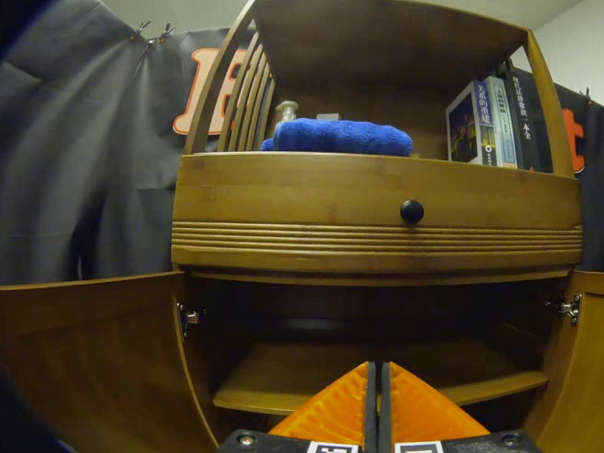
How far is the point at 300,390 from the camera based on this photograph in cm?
37.1

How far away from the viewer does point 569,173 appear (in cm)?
26.4

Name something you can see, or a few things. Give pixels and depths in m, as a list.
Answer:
- black knob (412, 211): 0.275 m
- blue towel (341, 137): 0.331 m
- wooden shoe cabinet (309, 193): 0.300 m

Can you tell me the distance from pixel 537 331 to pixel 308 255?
378mm

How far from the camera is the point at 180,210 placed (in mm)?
318

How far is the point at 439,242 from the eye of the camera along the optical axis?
0.905 ft

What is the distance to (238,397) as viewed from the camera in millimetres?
343

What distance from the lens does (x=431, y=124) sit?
24.77 inches

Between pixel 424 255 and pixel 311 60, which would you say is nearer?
pixel 424 255

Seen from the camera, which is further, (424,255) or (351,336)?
(351,336)

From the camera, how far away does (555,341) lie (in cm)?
26.3

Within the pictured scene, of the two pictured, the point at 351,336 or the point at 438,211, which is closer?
the point at 438,211

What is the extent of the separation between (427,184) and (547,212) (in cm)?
16.5

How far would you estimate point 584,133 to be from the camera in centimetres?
58.0

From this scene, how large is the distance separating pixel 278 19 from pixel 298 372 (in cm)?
73.4

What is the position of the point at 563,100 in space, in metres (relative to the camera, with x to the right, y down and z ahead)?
(0.832, -0.509, 0.597)

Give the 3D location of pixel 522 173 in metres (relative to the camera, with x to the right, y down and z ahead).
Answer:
(0.255, -0.075, 0.268)

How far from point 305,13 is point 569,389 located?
2.718ft
